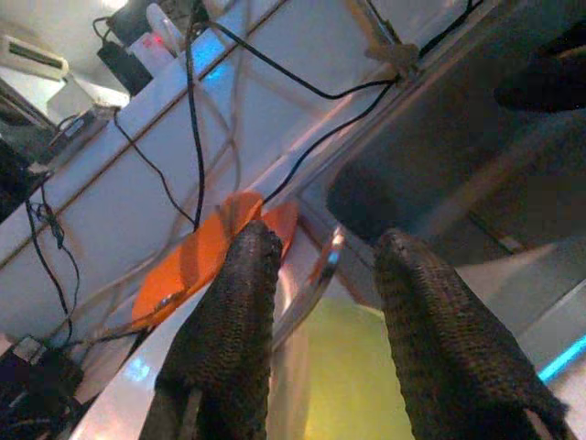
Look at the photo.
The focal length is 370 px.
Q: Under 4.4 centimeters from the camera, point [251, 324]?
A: No
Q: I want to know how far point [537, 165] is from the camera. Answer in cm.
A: 47.1 centimeters
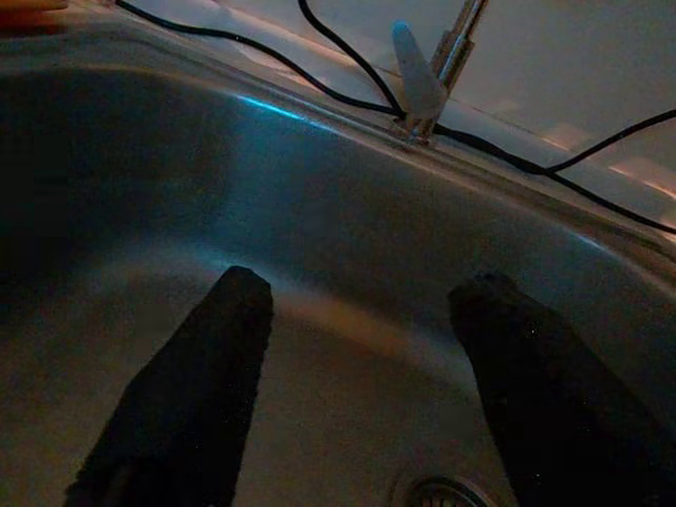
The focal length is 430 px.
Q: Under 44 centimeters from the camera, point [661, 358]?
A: Yes
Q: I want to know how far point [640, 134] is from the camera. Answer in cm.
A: 34.8 centimeters
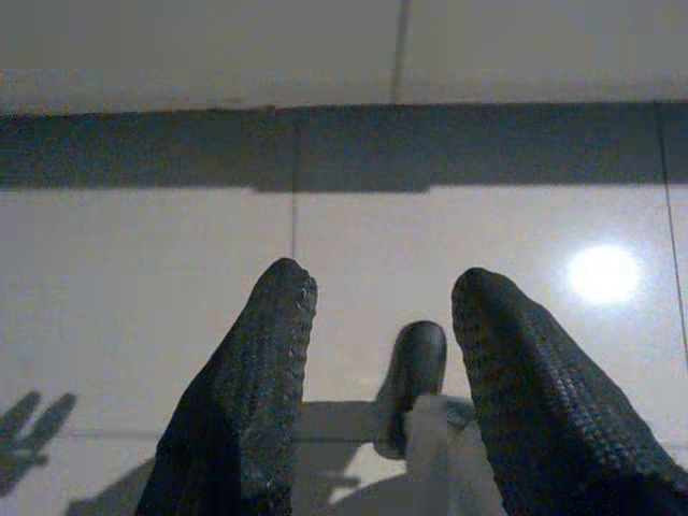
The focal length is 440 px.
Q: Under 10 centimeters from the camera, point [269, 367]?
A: Yes
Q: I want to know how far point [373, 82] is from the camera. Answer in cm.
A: 53.4 centimeters
